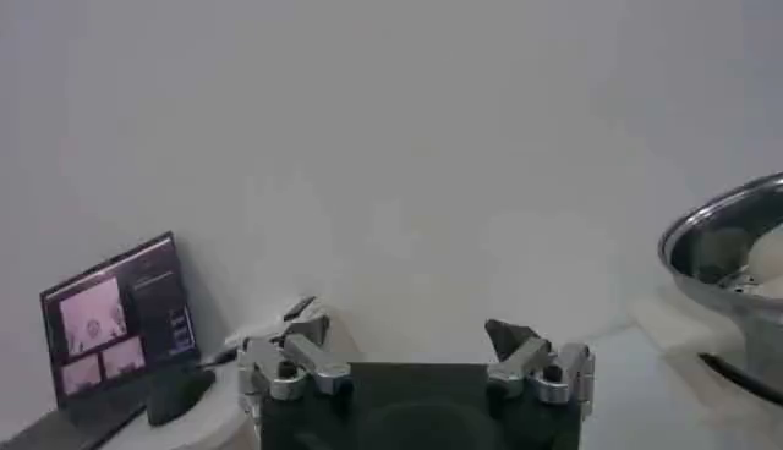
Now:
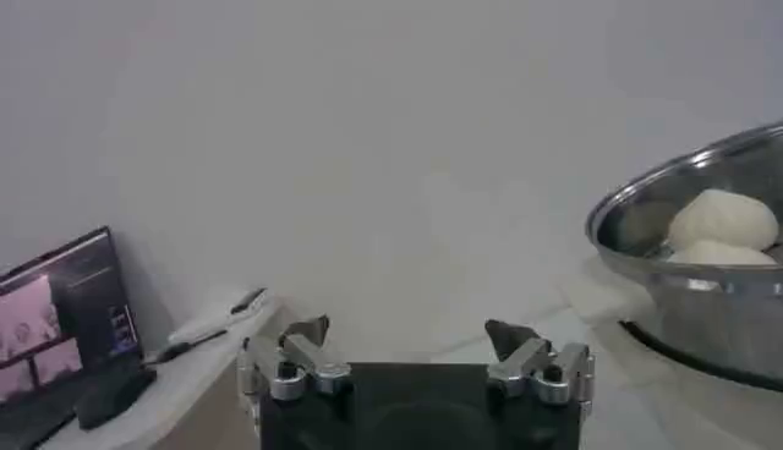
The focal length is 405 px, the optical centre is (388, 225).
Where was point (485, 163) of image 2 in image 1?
[539, 180]
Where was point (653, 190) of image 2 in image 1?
[730, 214]
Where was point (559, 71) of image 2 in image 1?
[621, 88]
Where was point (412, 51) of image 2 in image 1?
[469, 69]
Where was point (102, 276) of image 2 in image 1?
[164, 280]
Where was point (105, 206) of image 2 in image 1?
[170, 213]
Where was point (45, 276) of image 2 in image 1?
[114, 278]
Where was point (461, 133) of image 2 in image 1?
[516, 150]
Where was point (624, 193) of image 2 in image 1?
[699, 215]
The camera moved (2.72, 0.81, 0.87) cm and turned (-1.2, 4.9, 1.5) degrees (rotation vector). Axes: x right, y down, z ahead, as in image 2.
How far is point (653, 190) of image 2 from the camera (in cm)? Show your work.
Same point in image 1: (730, 214)
Lens distortion: small
With the camera's turn undone = (730, 214) rotated by (1.2, -4.9, -1.5) degrees = (674, 199)
Parallax in x = 674 - 653 = 21 px
Pixels from centre = 674 - 388 = 286 px
Depth = (focal length · move right - pixels from centre · move ahead) / parallax = (405 · 2.72 - 286 · 0.87) / 21 = (1101.6 - 248.82) / 21 = 852.78 / 21 = 40.6 cm
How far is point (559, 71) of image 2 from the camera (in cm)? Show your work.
Same point in image 1: (621, 88)
Lens distortion: small
With the camera's turn undone = (621, 88) rotated by (1.2, -4.9, -1.5) degrees = (575, 79)
Parallax in x = 575 - 559 = 16 px
Pixels from centre = 575 - 388 = 187 px
Depth = (focal length · move right - pixels from centre · move ahead) / parallax = (405 · 2.72 - 187 · 0.87) / 16 = (1101.6 - 162.69) / 16 = 938.91 / 16 = 58.7 cm
